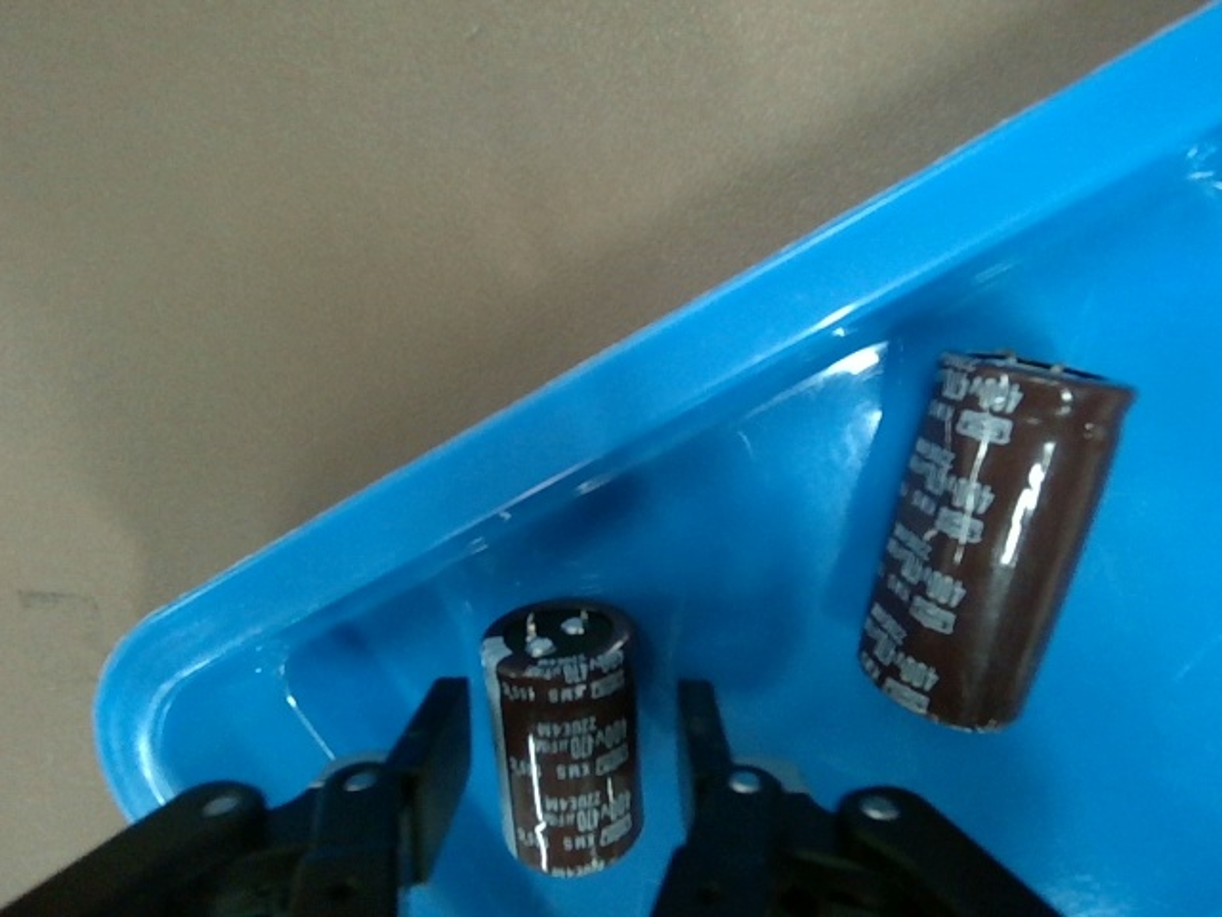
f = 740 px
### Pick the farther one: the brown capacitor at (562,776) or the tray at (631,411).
brown capacitor

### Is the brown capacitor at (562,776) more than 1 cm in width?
Yes.

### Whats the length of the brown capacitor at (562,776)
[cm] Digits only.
5.2

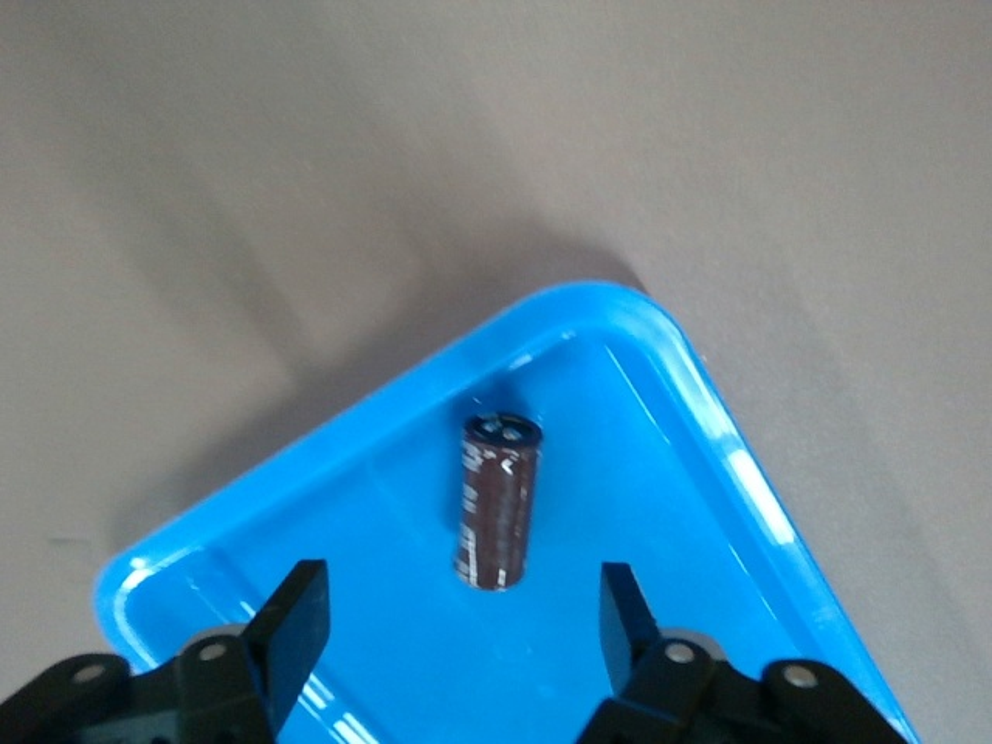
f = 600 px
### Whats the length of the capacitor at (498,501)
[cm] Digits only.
6.8

